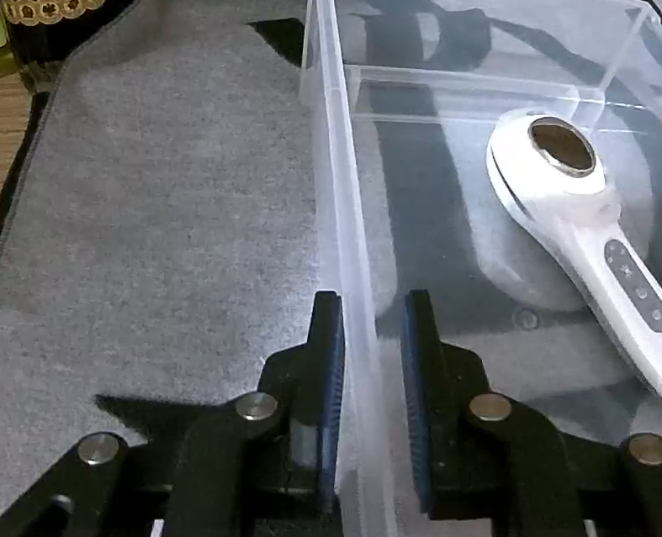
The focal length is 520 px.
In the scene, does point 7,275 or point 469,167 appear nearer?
point 7,275

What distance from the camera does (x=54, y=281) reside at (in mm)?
174

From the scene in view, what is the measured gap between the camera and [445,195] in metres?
0.21

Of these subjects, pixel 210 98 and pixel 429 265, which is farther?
pixel 210 98

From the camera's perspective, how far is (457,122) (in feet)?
0.77

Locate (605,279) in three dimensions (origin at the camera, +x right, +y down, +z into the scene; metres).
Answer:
(0.100, 0.007, 0.172)

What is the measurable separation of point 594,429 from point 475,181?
118 mm

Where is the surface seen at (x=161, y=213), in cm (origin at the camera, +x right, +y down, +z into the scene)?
(-6.6, -2.0, 19.3)

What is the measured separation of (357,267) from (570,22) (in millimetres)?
177

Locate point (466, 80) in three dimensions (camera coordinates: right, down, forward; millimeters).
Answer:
(65, -90, 231)

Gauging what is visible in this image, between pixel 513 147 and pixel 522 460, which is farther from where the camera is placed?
pixel 513 147

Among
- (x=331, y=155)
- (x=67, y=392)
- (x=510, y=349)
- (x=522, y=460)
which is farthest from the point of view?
(x=510, y=349)

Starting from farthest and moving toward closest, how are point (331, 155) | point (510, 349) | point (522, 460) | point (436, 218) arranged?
1. point (436, 218)
2. point (510, 349)
3. point (331, 155)
4. point (522, 460)

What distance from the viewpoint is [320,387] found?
0.09 metres

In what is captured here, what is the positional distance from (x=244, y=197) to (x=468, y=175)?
9.8cm

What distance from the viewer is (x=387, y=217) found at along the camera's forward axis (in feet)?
0.67

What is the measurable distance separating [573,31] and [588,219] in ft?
0.32

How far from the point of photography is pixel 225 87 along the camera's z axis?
22.8cm

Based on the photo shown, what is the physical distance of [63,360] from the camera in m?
0.16

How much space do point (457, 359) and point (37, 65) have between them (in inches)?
9.09

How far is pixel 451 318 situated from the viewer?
0.607ft

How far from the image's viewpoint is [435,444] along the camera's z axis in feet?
0.25

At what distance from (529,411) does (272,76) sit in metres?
0.20
